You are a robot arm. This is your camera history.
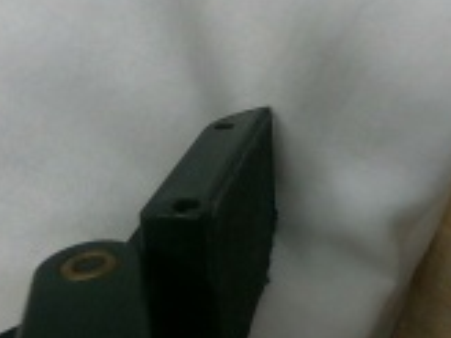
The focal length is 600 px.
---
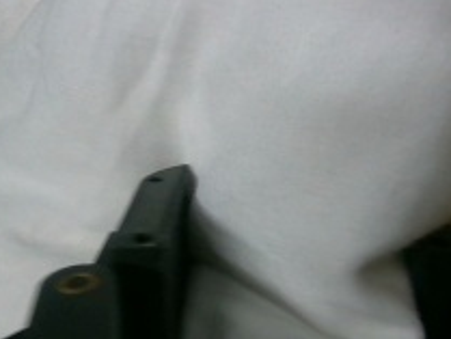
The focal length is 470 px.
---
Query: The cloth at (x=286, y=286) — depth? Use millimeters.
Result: 80 mm
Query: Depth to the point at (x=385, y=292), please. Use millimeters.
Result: 75 mm
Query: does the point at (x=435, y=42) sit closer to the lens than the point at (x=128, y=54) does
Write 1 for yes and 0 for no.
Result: 1
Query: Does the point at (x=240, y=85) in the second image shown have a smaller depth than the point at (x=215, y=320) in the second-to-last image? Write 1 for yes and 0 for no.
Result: 0
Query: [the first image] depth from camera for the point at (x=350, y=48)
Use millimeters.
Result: 88 mm
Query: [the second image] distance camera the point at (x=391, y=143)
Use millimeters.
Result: 72 mm
